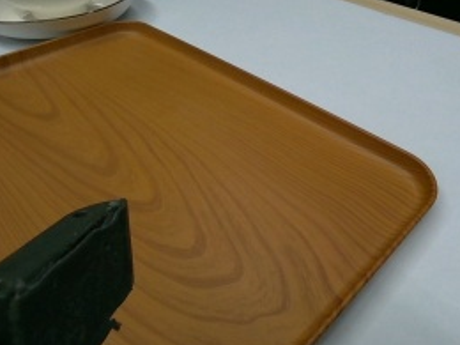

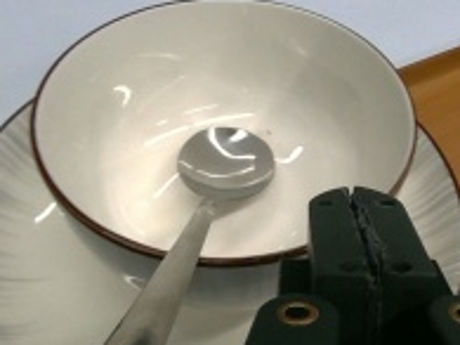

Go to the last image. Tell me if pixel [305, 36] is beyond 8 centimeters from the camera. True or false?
true
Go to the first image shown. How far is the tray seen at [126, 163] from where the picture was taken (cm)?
28
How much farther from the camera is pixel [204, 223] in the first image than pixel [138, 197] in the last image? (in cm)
5
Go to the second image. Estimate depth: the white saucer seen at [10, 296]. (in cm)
18
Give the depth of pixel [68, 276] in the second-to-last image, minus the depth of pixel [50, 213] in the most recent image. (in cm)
-14
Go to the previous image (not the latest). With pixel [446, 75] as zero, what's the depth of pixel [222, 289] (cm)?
-14
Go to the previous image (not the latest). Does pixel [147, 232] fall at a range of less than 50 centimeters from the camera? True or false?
true
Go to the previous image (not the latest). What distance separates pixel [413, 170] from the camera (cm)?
24
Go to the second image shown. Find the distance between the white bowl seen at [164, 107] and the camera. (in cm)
20
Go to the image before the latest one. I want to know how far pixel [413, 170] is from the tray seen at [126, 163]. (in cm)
20
